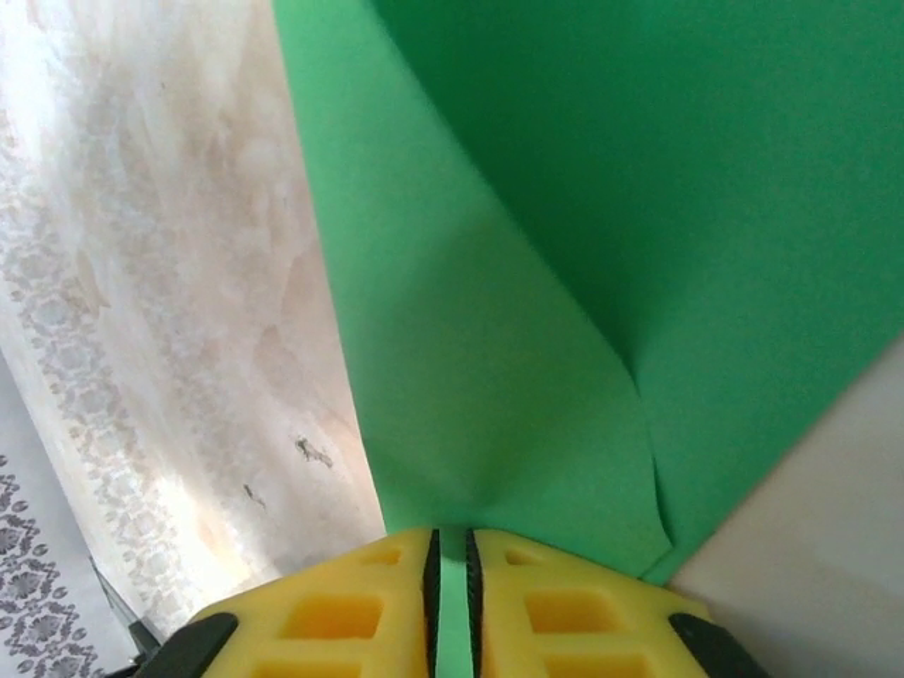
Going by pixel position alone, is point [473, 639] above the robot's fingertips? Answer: no
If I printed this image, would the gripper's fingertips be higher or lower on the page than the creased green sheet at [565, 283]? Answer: lower
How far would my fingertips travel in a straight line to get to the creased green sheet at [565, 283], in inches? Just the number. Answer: 2.1
